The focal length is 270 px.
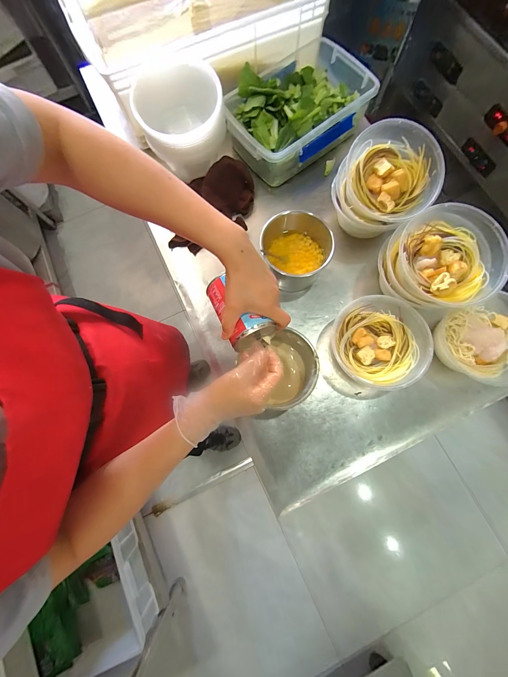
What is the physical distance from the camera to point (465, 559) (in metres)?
1.182

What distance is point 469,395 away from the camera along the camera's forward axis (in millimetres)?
513

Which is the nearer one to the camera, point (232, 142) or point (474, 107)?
point (232, 142)

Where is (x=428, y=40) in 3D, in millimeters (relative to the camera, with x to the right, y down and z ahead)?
(628, -1075, 967)

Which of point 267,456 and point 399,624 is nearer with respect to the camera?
point 267,456

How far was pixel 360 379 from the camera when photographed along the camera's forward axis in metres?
0.477

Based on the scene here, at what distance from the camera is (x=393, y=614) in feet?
3.685

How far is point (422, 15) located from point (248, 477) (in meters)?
1.871

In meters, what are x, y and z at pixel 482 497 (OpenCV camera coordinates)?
(1.079, 0.752, 1.266)

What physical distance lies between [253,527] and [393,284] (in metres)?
1.223

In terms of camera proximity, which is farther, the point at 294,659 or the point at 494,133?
the point at 294,659

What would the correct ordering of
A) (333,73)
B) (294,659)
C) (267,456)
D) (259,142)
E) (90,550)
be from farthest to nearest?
1. (294,659)
2. (333,73)
3. (259,142)
4. (267,456)
5. (90,550)

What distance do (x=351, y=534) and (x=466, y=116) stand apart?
5.421 feet

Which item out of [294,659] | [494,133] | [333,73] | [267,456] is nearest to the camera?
[267,456]

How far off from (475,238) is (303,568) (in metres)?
1.403

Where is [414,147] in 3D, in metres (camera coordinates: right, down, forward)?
(0.287, -0.342, 0.481)

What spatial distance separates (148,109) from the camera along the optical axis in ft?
1.831

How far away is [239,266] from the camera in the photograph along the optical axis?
1.072 feet

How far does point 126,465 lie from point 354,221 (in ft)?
1.799

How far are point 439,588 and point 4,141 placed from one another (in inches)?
71.71

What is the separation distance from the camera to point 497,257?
43.6cm

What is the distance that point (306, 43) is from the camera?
596 mm

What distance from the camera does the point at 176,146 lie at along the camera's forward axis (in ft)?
1.665
